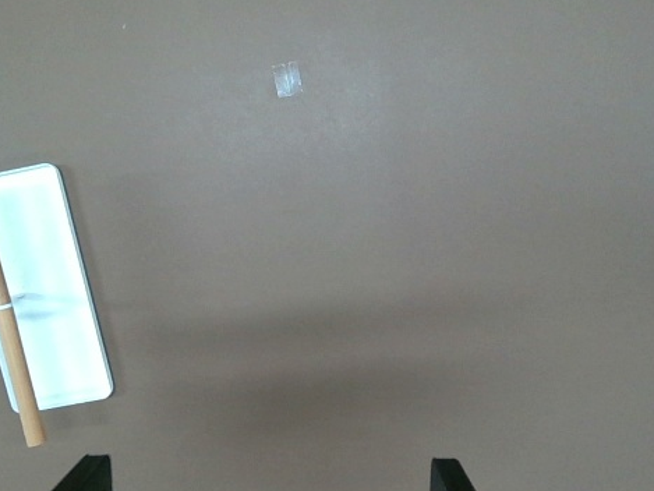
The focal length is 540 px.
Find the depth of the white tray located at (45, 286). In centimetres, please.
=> approximately 52.3 centimeters
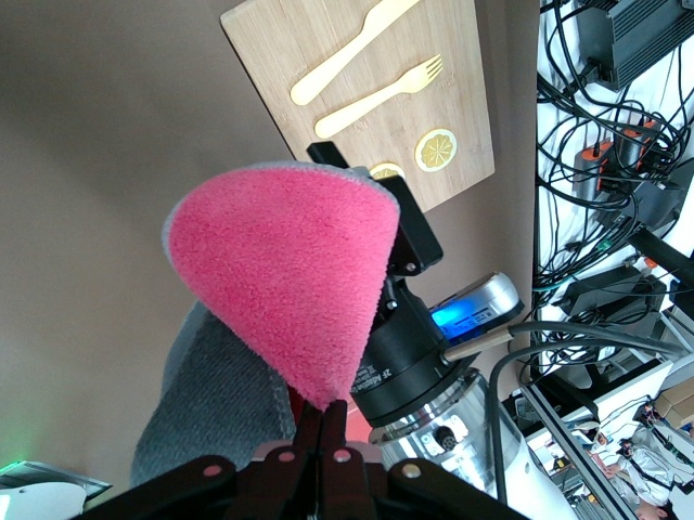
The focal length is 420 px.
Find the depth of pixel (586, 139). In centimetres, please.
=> approximately 63.9 centimeters
